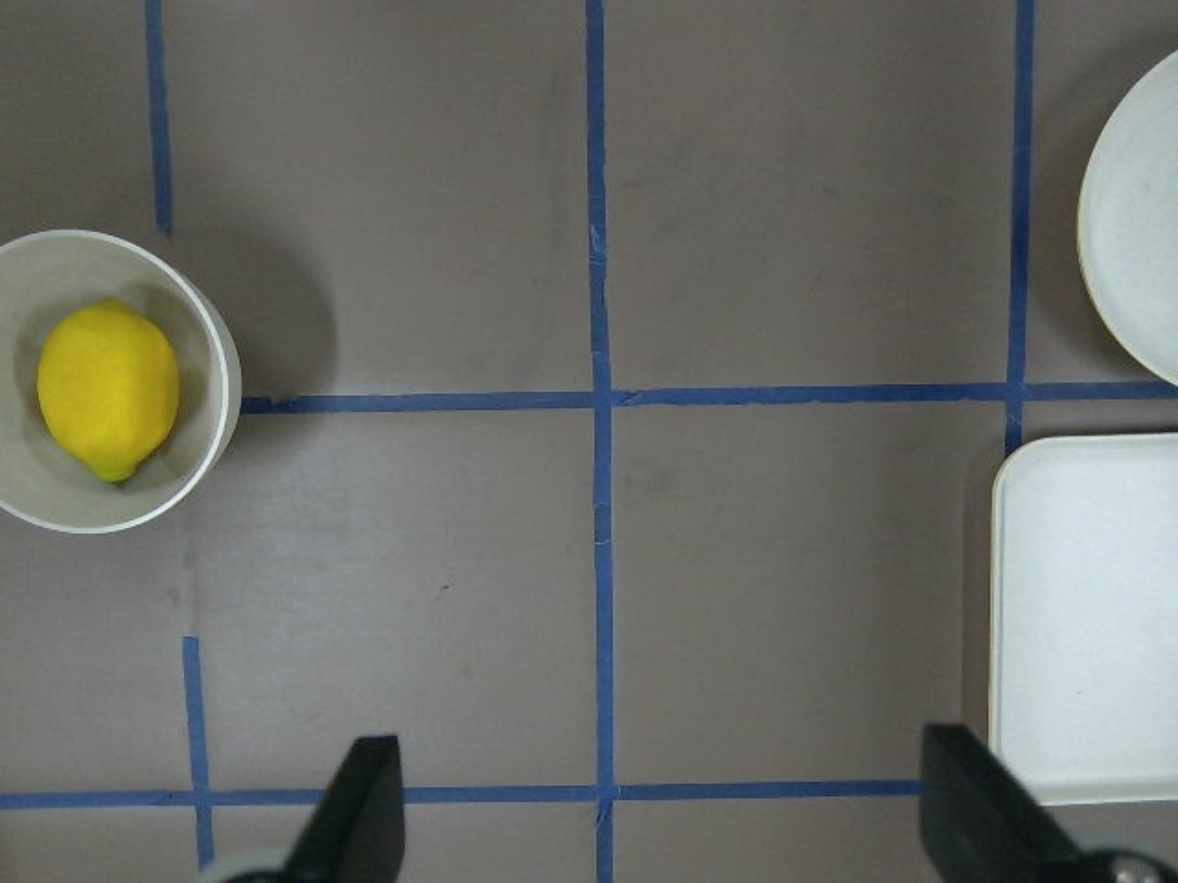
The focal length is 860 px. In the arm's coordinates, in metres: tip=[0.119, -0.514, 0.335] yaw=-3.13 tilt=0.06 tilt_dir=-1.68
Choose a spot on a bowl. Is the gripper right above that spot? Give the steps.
Bowl: pixel (56, 271)
Spot straight below the gripper: (615, 516)
Offset right in the image ≈ -0.287 m
Offset up in the image ≈ 0.143 m
Image right, in the arm's axes = (cos(yaw), sin(yaw)) = (cos(-3.13), sin(-3.13)) = (-1.000, -0.012)
Image up, in the arm's axes = (-sin(yaw), cos(yaw)) = (0.012, -1.000)
Move = offset right · image right + offset up · image up = -0.287 · (-1.000, -0.012) + 0.143 · (0.012, -1.000) = (0.289, -0.140) m
Goal = tip + move = (0.119, -0.514) + (0.289, -0.140) = (0.408, -0.654) m
Length of the move = √(0.289² + (-0.140)²) = 0.321 m
Lined up (within 0.02 m)? 0.321 ≥ 0.02, so no
